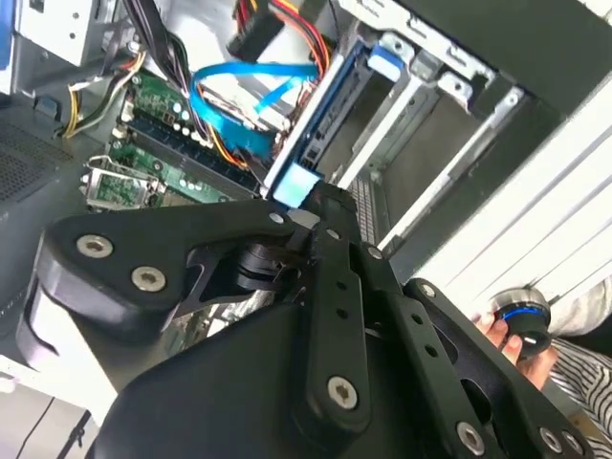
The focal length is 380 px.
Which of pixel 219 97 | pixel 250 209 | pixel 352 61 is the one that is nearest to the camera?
pixel 250 209

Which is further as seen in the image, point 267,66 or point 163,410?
point 267,66

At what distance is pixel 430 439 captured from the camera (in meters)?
0.066

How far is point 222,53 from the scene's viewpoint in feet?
1.109

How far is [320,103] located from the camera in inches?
8.19

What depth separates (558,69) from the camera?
163 mm

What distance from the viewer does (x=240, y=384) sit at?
0.211 feet

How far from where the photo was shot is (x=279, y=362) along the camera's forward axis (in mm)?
72

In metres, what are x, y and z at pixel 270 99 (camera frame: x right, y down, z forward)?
(-0.026, -0.096, 0.285)

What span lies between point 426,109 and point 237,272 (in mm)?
291

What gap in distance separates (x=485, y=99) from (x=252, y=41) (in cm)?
11.0

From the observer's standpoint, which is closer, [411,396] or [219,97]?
[411,396]

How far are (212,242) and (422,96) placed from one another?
0.982 ft

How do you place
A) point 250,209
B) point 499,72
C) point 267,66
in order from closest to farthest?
point 250,209, point 499,72, point 267,66

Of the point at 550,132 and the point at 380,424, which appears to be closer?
the point at 380,424

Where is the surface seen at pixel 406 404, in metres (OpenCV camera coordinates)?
(0.021, 0.036, 0.076)

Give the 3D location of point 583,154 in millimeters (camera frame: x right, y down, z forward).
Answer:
(264, -69, 354)

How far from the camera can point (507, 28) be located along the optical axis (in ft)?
0.514

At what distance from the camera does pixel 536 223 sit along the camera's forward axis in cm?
39.6

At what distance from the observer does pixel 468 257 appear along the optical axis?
1.407ft

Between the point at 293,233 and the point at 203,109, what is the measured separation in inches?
3.86

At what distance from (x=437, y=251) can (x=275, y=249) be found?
0.458 feet

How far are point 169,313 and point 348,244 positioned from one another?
6.6cm
